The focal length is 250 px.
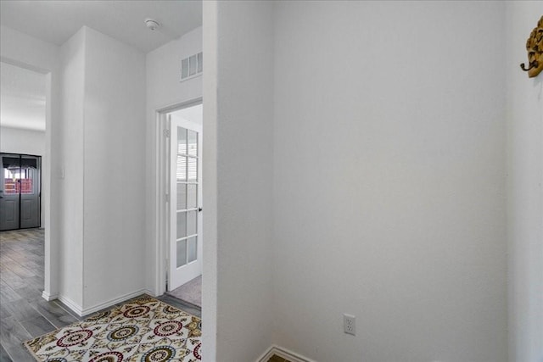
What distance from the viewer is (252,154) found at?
1.60 m

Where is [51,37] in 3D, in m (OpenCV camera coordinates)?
(-2.21, -1.44, 2.46)

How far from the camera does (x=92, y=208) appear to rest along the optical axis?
7.64 ft

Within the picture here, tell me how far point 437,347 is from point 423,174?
89 cm

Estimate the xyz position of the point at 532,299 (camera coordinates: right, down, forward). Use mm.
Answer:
(960, 437, 902)

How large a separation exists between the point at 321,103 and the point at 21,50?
9.59 feet

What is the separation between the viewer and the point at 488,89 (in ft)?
3.82

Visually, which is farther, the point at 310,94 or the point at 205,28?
the point at 310,94

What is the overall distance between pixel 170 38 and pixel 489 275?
3123 mm

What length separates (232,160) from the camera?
1.44m

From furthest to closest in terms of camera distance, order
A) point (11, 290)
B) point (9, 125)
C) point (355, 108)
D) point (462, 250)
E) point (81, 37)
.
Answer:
point (9, 125)
point (11, 290)
point (81, 37)
point (355, 108)
point (462, 250)

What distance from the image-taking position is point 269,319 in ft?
5.69

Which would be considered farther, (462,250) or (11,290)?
(11,290)

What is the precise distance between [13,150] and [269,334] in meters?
8.28

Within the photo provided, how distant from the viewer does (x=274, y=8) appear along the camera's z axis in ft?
5.98

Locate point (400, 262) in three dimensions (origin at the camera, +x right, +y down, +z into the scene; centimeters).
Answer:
(71, 45, 135)

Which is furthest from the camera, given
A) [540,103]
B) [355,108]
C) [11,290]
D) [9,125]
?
[9,125]

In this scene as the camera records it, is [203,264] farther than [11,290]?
No

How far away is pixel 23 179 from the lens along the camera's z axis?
6.55m

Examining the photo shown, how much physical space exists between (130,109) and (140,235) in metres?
1.37

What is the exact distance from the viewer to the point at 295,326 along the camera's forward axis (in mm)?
1682

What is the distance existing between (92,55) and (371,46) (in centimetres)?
250

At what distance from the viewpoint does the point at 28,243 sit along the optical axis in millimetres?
4984
